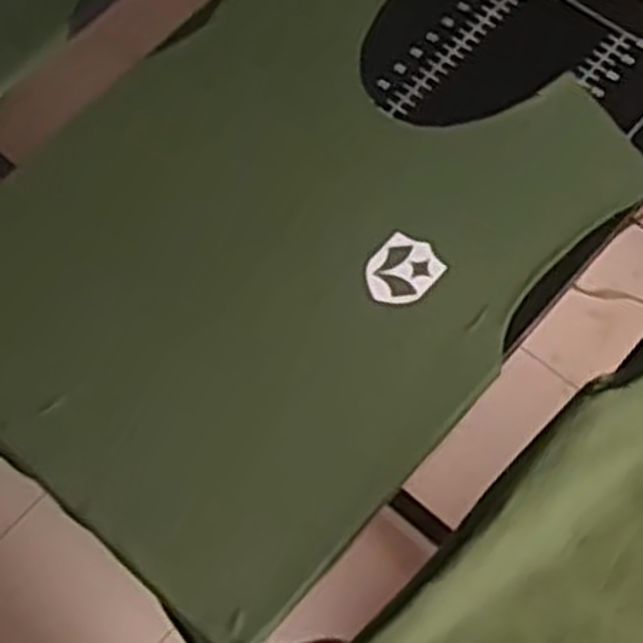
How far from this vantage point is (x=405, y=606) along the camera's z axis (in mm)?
634

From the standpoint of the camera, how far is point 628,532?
0.633 metres

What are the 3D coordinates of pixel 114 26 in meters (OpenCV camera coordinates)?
(-0.186, -0.267, 0.935)

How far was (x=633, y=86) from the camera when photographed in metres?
0.801

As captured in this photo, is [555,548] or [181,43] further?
[181,43]

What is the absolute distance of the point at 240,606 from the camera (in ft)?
2.194

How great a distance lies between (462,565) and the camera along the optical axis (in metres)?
0.633

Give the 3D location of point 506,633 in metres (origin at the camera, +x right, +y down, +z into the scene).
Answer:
(0.116, 0.196, 0.614)

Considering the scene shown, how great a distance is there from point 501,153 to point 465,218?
6.6 cm

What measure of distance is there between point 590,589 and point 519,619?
0.050m

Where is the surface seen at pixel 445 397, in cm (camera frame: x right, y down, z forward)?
(8.8, 5.4, 70.3)

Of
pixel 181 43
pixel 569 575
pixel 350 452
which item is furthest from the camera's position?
pixel 181 43

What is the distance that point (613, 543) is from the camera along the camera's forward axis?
63.2 centimetres

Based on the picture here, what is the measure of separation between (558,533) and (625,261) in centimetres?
123.0

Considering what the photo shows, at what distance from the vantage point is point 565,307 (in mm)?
1703

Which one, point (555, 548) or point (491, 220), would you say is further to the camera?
point (491, 220)

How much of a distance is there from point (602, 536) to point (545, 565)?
43mm

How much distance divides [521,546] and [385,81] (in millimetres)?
403

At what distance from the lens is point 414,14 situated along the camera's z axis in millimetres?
856

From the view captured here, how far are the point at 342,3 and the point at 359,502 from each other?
0.438 m

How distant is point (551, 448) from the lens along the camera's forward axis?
2.135 feet

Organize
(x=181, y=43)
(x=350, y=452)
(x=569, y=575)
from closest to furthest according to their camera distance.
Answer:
1. (x=569, y=575)
2. (x=350, y=452)
3. (x=181, y=43)

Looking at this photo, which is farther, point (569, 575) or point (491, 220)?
point (491, 220)
